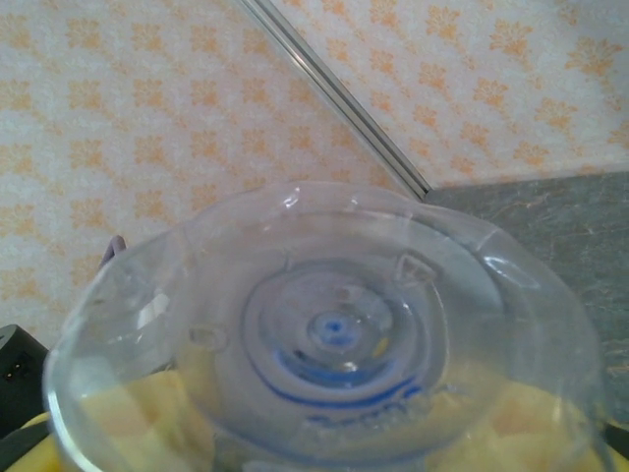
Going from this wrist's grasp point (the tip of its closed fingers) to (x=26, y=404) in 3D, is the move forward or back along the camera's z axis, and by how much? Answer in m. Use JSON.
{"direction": "forward", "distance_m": 0.076}

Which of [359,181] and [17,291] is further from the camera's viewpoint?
[359,181]

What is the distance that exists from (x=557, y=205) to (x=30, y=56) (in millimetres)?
805

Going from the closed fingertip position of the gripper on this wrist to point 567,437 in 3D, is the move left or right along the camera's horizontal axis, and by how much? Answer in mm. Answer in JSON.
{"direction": "right", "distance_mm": 40}

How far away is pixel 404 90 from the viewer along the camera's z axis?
26.50 inches

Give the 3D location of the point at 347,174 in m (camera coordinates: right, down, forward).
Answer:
(0.061, -0.122, 0.810)

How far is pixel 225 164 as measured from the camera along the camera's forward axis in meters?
0.702

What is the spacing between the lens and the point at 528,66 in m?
0.491

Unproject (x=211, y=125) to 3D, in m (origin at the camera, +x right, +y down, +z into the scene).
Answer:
(-0.192, -0.193, 0.689)

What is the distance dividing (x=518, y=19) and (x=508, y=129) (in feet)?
0.590

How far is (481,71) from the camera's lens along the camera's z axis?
54.3 centimetres

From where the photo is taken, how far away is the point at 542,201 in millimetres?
569

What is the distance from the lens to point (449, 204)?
2.442 ft

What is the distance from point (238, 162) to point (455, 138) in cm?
39.7

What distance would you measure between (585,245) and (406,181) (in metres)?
0.429

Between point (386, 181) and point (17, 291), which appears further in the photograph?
point (386, 181)

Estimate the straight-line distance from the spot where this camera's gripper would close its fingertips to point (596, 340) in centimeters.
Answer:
41.0

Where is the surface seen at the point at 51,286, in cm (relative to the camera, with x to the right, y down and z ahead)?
(-41.5, 8.4, 59.2)

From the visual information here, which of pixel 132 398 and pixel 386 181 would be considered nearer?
pixel 132 398

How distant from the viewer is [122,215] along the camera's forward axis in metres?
0.632

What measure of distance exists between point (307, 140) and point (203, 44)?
9.89 inches

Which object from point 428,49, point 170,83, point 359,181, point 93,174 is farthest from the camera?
point 359,181

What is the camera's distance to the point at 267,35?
72.6 centimetres

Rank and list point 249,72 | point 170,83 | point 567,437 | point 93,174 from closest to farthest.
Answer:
point 567,437 → point 93,174 → point 170,83 → point 249,72

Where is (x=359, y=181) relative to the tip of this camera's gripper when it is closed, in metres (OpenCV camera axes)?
(0.087, -0.145, 0.729)

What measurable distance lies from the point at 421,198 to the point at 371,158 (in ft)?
0.481

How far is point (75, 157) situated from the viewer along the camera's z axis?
1.968 feet
